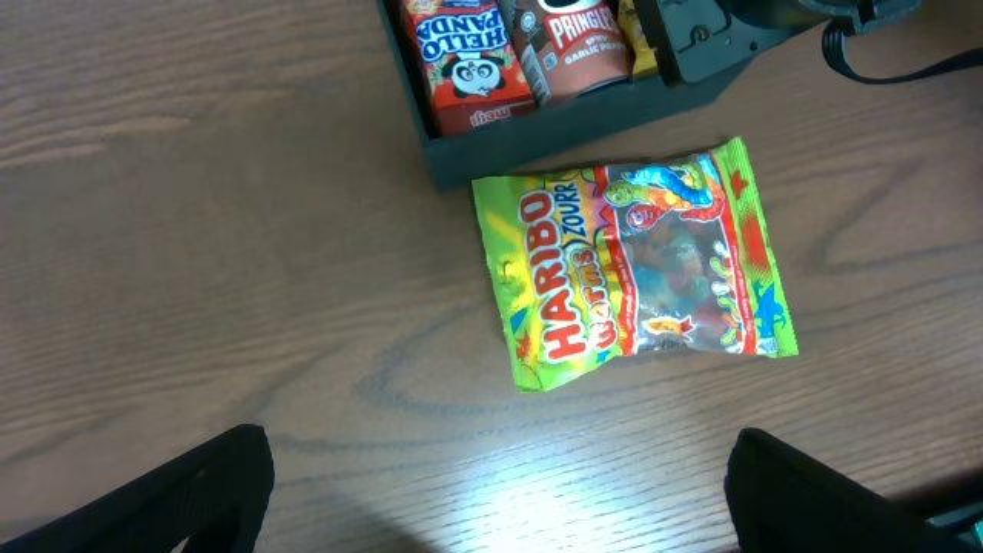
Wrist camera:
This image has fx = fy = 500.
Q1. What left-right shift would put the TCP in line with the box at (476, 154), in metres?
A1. left 0.011 m

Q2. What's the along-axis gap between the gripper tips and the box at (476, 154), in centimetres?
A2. ~22.1 cm

